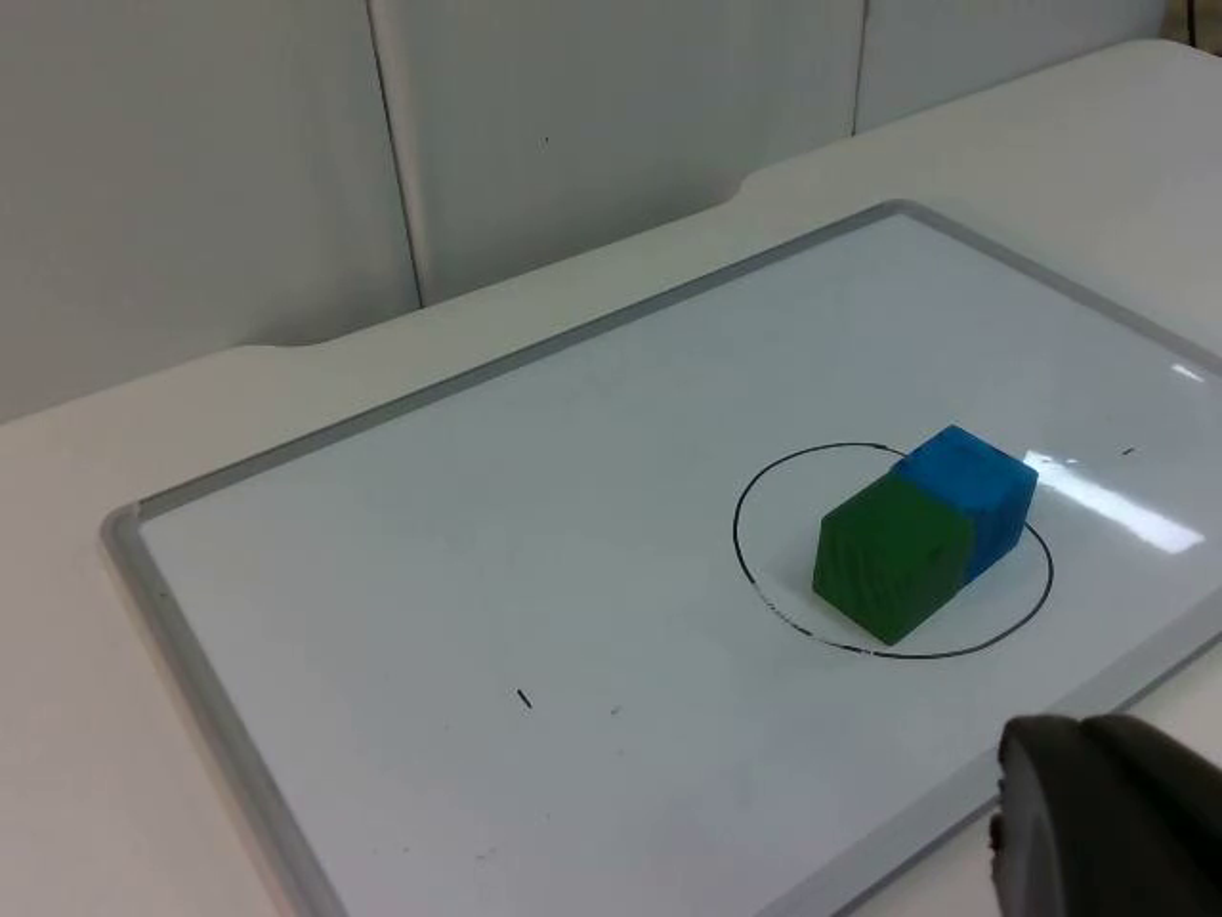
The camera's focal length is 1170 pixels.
**Question:** I'm about to grab the green cube at <888, 554>. How wide is it?
A. 6.8 cm
B. 1.3 cm
C. 3.9 cm
D. 2.2 cm
**Answer:** A.

**Question:** Checking: how far is the green cube at <888, 554> from the blue cube at <974, 488>?
A. 12.6 cm
B. 8.7 cm
C. 4.1 cm
D. 6.0 cm
**Answer:** D.

